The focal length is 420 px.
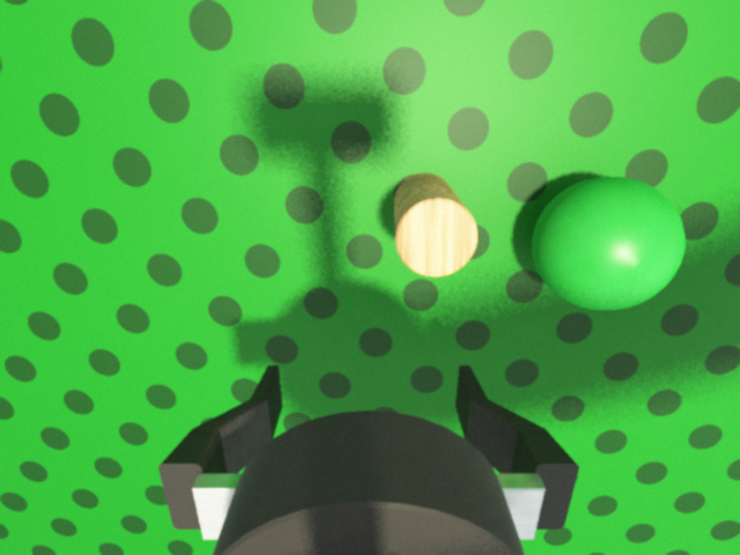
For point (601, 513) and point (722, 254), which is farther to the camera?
point (601, 513)

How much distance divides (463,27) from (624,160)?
0.313 feet

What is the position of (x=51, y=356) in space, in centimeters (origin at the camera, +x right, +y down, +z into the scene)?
(-19.0, 4.7, 25.0)

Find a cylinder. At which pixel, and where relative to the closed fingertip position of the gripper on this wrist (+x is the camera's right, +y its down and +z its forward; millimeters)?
(433, 227), offset (22, -64, -30)

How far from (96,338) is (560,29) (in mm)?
285

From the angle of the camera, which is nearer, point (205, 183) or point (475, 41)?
point (475, 41)

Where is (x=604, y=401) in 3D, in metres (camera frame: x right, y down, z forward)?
(0.137, 0.073, 0.245)

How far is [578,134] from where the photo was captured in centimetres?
19.1

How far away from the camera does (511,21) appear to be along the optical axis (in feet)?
0.575

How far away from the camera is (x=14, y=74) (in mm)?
192

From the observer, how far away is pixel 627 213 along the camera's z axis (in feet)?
0.506

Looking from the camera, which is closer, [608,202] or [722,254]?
[608,202]

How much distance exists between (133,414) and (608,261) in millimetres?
277

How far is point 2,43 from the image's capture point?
0.614 ft

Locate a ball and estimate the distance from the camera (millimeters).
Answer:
(608,243), 155 millimeters

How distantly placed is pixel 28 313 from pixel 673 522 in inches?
16.65

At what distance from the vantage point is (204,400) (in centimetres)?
25.7

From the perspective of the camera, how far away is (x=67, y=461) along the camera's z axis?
282 mm

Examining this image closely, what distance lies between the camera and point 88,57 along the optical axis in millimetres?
188
